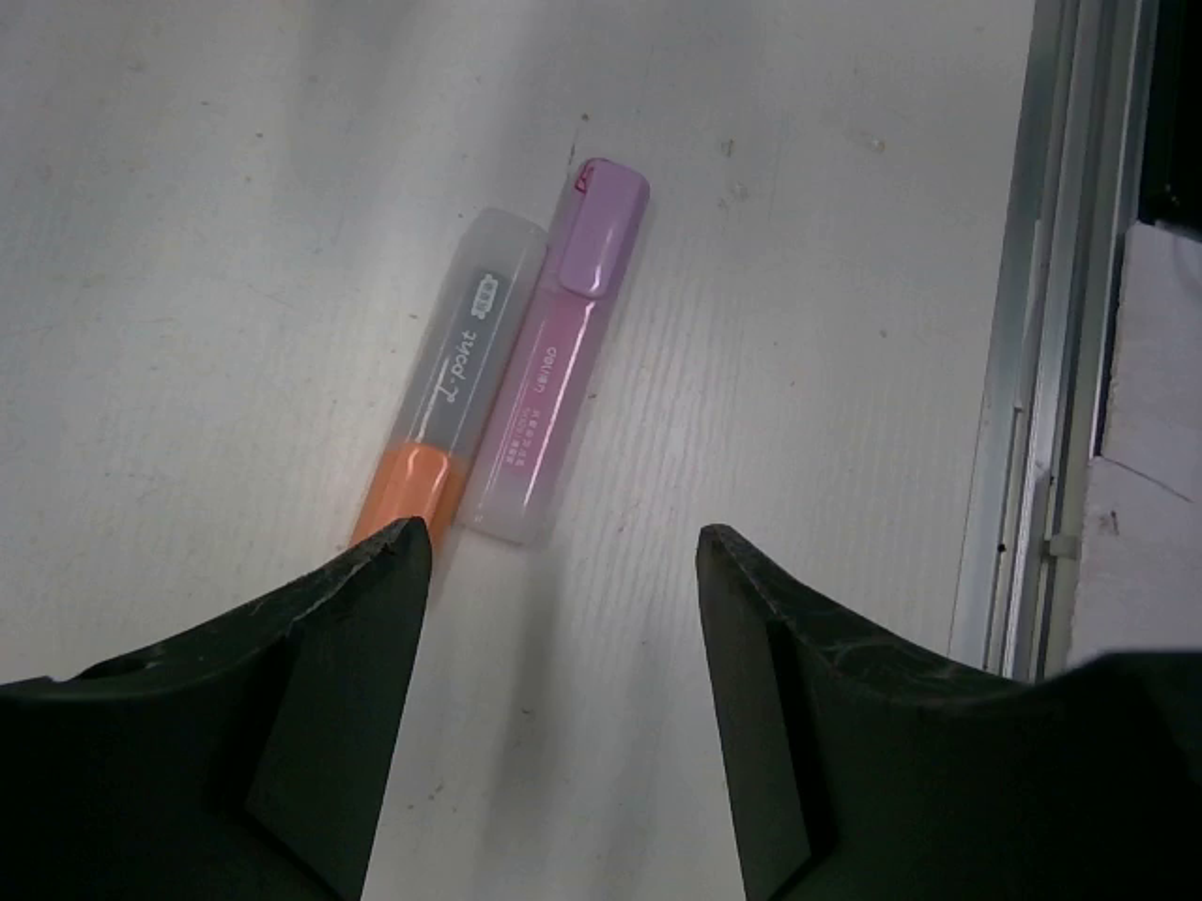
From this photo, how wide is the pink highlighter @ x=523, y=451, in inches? Around 0.9 inches.
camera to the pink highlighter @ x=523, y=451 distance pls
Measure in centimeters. Around 21.4 centimeters.
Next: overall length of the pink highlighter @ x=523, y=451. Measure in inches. Around 4.5 inches.
